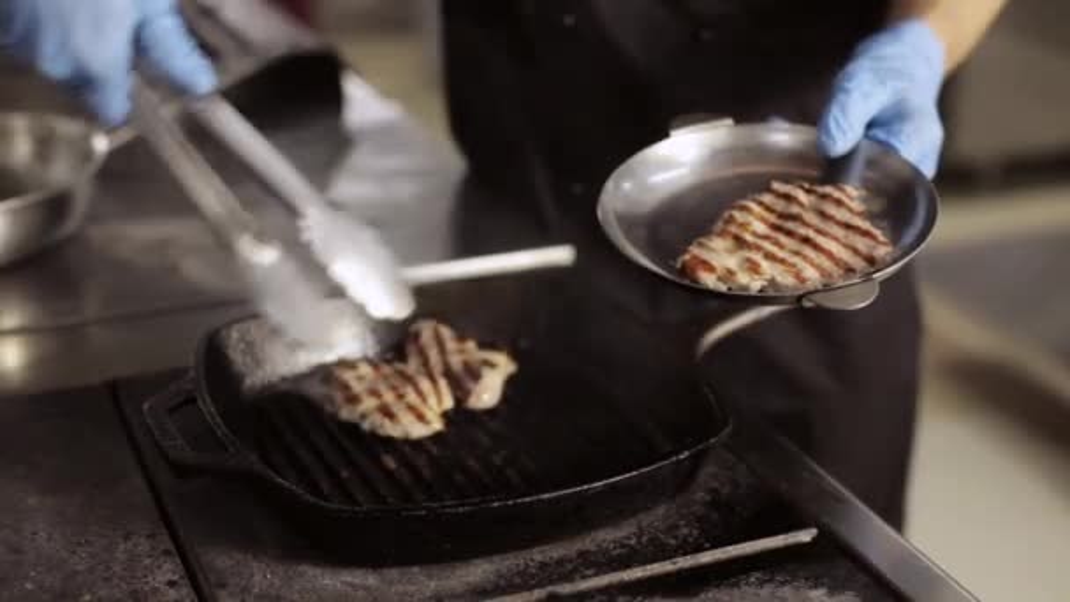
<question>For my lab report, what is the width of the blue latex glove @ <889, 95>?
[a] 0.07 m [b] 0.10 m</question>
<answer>b</answer>
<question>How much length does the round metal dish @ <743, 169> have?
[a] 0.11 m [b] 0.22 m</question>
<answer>b</answer>
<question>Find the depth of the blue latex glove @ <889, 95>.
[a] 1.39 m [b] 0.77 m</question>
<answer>a</answer>
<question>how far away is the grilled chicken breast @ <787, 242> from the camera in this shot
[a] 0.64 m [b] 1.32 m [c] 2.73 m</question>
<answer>b</answer>
